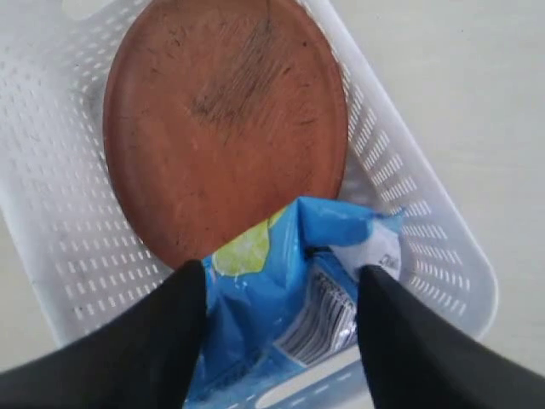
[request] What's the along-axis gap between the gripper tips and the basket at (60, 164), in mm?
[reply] about 94 mm
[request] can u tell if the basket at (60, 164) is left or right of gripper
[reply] left
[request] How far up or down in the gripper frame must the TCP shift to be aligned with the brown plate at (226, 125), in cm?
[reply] up by 2.9 cm
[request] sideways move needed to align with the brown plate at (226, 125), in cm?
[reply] left by 2.4 cm
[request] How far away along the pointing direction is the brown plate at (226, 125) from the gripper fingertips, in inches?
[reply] about 4.2 in
